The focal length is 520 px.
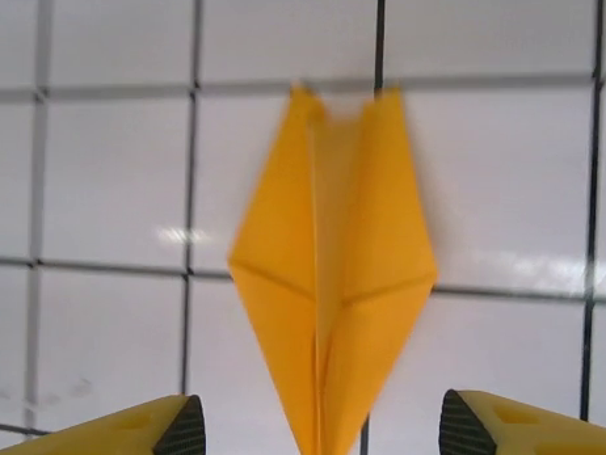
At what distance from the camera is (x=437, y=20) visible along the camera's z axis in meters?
0.250

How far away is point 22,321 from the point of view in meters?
0.309

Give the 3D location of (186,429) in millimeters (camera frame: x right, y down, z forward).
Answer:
(-19, 33, 86)

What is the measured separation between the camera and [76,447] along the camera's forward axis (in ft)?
0.233

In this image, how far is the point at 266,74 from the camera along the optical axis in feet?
0.891

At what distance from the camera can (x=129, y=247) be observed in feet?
0.956

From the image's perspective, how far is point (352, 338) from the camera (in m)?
0.242

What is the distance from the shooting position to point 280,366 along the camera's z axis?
0.244 meters

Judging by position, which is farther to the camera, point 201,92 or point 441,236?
point 201,92

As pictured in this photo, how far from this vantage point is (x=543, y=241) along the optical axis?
0.237m

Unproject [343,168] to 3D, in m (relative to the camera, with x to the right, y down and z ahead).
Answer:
(0.019, -0.027, 0.241)

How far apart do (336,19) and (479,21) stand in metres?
0.070

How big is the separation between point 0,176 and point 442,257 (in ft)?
0.862

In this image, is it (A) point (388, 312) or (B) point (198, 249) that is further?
(B) point (198, 249)

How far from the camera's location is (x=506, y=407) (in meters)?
0.080

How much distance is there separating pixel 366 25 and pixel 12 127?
0.713ft

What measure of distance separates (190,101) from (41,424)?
0.684 feet

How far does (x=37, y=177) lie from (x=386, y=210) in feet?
0.681

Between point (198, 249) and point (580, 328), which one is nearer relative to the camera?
point (580, 328)

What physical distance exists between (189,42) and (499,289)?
0.206m

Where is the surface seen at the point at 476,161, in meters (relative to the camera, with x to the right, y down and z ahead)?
(0.083, -0.031, 0.245)
